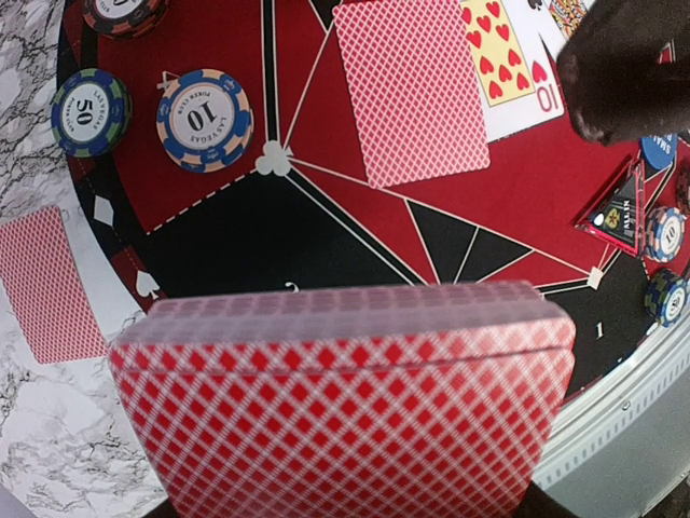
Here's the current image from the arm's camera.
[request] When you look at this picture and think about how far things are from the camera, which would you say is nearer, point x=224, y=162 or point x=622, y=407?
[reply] point x=224, y=162
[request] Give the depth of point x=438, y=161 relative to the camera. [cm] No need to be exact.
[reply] 16 cm
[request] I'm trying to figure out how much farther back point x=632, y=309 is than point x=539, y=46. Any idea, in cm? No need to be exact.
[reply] 7 cm
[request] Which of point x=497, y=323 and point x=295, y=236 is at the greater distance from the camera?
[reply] point x=295, y=236
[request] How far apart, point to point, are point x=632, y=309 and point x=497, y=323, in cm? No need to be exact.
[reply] 26 cm
